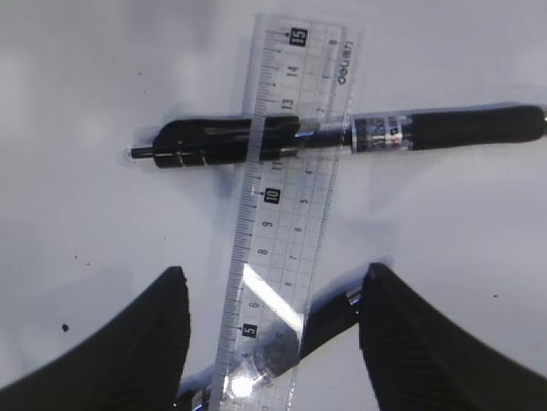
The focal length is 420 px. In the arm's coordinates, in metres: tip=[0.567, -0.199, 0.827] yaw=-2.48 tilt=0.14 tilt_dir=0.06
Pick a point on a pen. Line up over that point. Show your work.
Pen: pixel (200, 141)
Going straight down, the gripper lands at: (277, 242)
Offset right in the picture ~ -0.027 m
Offset up in the picture ~ 0.032 m
Picture right, in the arm's axes = (cos(yaw), sin(yaw)) = (cos(-2.48), sin(-2.48)) = (-0.789, -0.614)
Picture up, in the arm's axes = (-sin(yaw), cos(yaw)) = (0.614, -0.789)
Move = offset right * picture right + offset up * picture up = -0.027 * (-0.789, -0.614) + 0.032 * (0.614, -0.789) = (0.041, -0.009) m
Target = tip + move = (0.567, -0.199) + (0.041, -0.009) = (0.608, -0.208) m
Length of the move = sqrt(0.041**2 + (-0.009)**2) = 0.042 m
Lined up already (within 0.02 m)? 0.042 >= 0.02, so no
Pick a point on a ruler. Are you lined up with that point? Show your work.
Ruler: pixel (302, 68)
Going straight down, the gripper lands at: (277, 242)
Offset right in the picture ~ 0.007 m
Offset up in the picture ~ 0.056 m
Picture right, in the arm's axes = (cos(yaw), sin(yaw)) = (cos(-2.48), sin(-2.48)) = (-0.789, -0.614)
Picture up, in the arm's axes = (-sin(yaw), cos(yaw)) = (0.614, -0.789)
Move = offset right * picture right + offset up * picture up = 0.007 * (-0.789, -0.614) + 0.056 * (0.614, -0.789) = (0.029, -0.048) m
Target = tip + move = (0.567, -0.199) + (0.029, -0.048) = (0.596, -0.247) m
Length of the move = sqrt(0.029**2 + (-0.048)**2) = 0.056 m
Lined up (within 0.02 m)? 0.056 >= 0.02, so no
